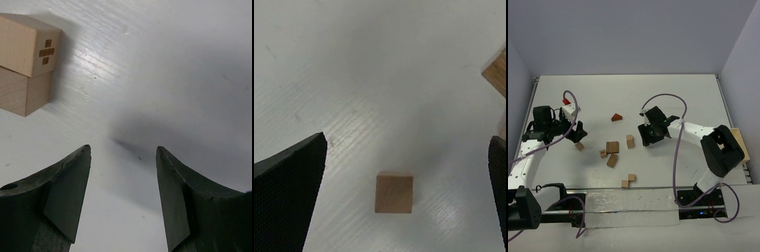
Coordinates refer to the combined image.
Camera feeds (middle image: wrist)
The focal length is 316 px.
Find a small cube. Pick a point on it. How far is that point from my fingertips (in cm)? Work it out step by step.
Where the fingertips would meet: pixel (405, 141), depth ~ 14.9 cm
Small cube: pixel (394, 193), depth ~ 25.6 cm
Forward = object depth - fingertip depth = 25.6 - 14.9 = 10.7 cm
Right of the fingertips ~ -1.3 cm
Down from the fingertips ~ 5.5 cm
Distance = sqrt(forward**2 + right**2 + down**2) = sqrt(10.7**2 + (-1.3)**2 + 5.5**2) = 12.1 cm
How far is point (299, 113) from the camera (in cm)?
28.5
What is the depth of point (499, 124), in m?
0.296
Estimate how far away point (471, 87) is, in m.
0.298
